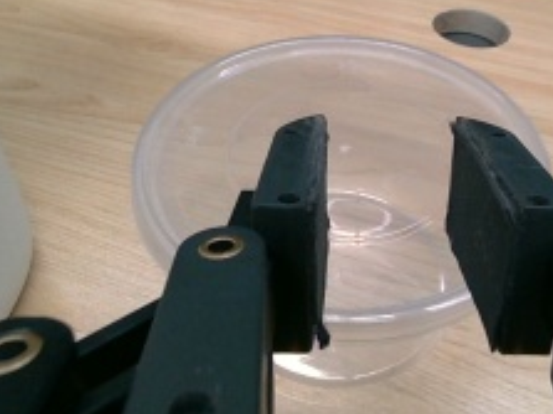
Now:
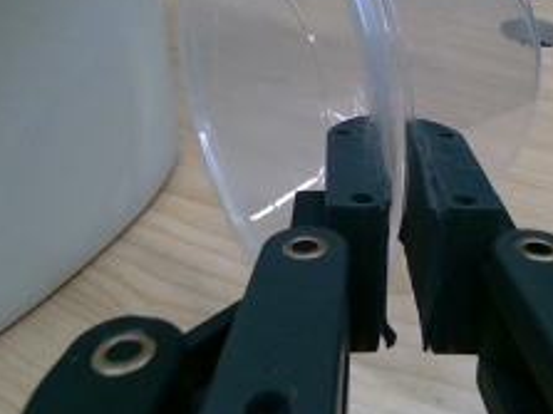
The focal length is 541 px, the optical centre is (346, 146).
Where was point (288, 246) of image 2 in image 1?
on the gripper
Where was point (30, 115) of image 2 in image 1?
out of view
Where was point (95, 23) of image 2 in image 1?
out of view
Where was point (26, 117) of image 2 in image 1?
out of view
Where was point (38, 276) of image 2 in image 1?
out of view
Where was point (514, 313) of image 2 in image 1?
on the gripper
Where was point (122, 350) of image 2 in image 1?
on the gripper
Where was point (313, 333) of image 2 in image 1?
on the gripper
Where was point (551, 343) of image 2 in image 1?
on the gripper
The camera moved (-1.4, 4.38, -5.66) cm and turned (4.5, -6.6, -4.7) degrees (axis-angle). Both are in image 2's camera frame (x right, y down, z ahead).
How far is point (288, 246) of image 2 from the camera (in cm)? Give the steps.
Match in image 1: it moves with the camera, so can't triangulate
Depth ~ 7.3 cm
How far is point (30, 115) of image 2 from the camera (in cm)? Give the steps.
Match in image 1: out of view, so can't triangulate
Depth ~ 16.5 cm
